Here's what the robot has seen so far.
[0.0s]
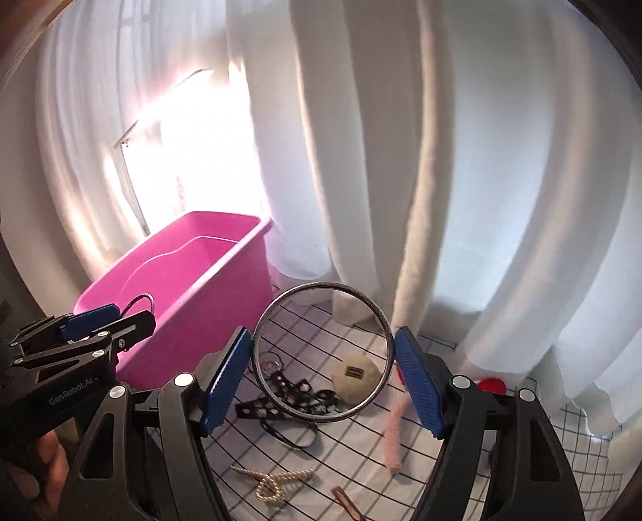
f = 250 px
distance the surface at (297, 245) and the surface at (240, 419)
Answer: That's roughly 11.7 in.
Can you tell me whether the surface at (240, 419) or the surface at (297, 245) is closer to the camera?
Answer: That's the surface at (240, 419).
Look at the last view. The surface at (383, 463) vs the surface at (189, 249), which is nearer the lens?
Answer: The surface at (383, 463) is in front.
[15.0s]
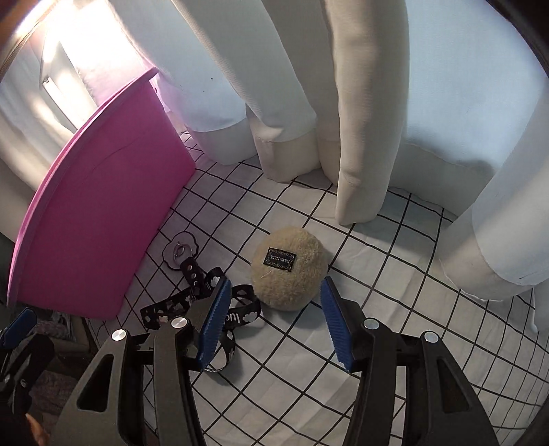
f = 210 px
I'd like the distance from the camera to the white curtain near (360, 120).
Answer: I'd say 4.0 in.
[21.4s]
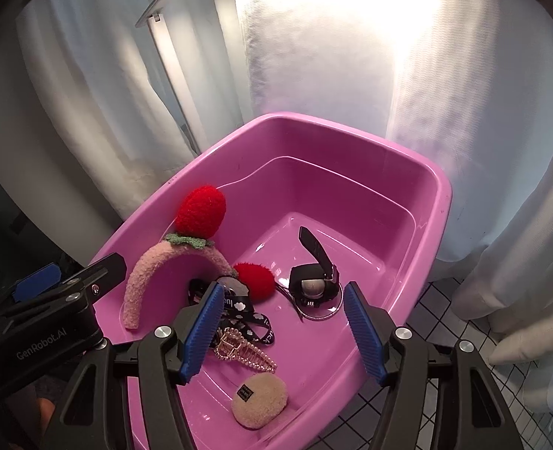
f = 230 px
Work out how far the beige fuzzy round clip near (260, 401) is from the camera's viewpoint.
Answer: Maybe 7.9 in.
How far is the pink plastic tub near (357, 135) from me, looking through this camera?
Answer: Roughly 8.9 in.
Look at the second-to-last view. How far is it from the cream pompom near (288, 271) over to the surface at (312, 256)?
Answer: roughly 1.0 in
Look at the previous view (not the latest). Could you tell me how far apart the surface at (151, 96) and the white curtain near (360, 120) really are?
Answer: Straight line: 9.7 in.
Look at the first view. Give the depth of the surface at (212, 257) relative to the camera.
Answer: Estimated at 21.0 in.
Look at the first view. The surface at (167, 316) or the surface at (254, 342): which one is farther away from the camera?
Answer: The surface at (167, 316), I'd say.
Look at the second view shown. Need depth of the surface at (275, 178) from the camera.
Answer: The camera is 10.4 in from the surface at (275, 178).
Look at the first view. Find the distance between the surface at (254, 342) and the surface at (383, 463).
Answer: Looks like 11.4 in.
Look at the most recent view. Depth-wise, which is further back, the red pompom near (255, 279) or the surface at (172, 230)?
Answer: It's the red pompom near (255, 279).
